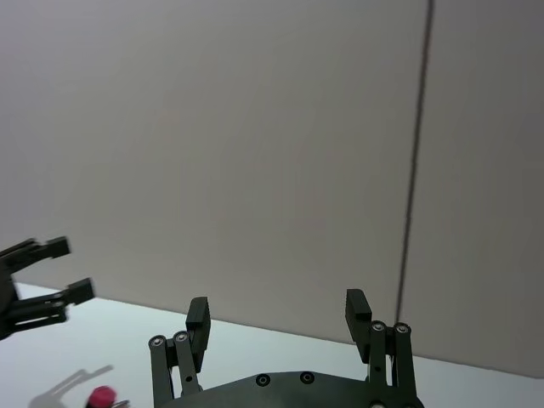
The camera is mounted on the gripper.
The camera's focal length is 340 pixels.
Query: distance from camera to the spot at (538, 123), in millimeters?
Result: 329
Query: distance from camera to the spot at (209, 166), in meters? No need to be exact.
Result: 0.45
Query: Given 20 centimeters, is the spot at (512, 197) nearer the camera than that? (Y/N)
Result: N
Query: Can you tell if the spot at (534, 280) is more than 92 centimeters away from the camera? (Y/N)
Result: N
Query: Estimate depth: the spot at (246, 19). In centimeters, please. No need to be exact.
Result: 38
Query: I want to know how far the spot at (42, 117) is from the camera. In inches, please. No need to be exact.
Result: 20
